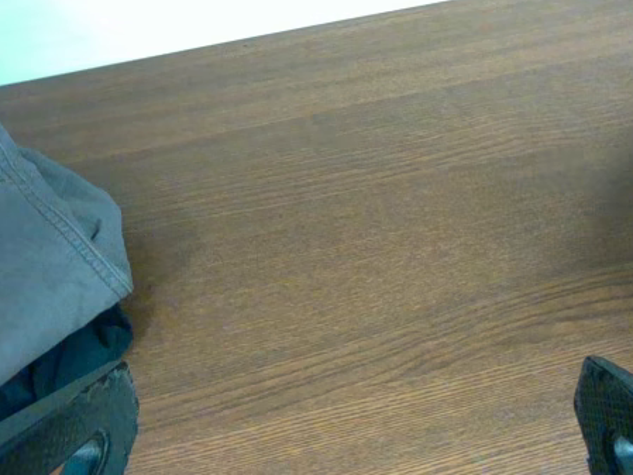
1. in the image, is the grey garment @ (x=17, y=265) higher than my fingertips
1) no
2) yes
2)
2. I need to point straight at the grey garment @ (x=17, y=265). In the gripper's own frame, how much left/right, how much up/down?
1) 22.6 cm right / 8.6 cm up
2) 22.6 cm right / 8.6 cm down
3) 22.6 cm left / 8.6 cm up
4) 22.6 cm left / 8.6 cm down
4)
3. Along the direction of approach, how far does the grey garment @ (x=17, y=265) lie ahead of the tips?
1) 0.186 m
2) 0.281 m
1)
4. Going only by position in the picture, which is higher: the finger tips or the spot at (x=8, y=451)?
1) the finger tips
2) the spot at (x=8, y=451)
1)
